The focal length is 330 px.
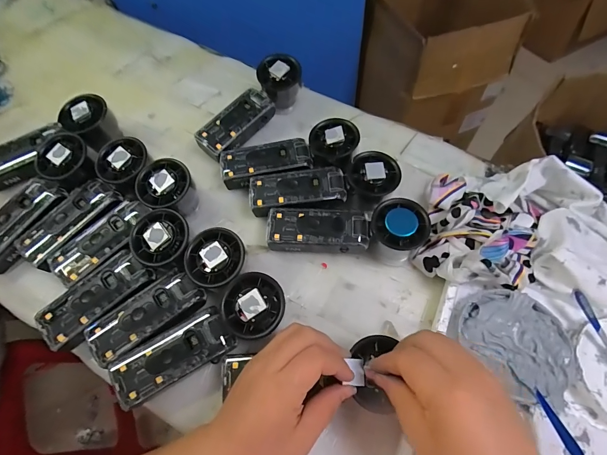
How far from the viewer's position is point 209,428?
0.818 ft

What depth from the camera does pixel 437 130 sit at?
40.74 inches

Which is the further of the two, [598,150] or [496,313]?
[598,150]

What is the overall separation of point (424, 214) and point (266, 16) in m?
0.845

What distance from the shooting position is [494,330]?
0.312m

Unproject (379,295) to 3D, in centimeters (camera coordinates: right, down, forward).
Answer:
(8.2, 7.3, 35.5)

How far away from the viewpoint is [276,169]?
1.299 ft

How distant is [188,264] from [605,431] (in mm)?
397

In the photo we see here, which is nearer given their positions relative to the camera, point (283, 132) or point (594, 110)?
point (283, 132)

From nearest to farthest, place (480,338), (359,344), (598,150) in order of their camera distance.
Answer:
(359,344)
(480,338)
(598,150)

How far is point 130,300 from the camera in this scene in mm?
320

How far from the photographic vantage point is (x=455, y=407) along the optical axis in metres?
0.197

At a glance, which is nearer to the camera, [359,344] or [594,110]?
[359,344]

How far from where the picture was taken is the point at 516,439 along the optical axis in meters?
0.196

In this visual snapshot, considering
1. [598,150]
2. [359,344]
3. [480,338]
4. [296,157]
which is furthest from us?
[598,150]

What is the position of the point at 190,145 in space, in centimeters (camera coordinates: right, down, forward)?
(-15.1, -11.1, 44.1)

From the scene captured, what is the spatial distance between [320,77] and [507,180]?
0.908 m

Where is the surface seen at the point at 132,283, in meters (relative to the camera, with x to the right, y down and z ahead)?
(-0.170, 0.056, 0.327)

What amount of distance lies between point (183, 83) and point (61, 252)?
302 millimetres

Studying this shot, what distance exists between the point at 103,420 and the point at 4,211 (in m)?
0.881

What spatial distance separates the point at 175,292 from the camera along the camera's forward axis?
1.062ft

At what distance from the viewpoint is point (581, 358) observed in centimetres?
31.1

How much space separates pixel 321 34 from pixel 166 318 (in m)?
1.028
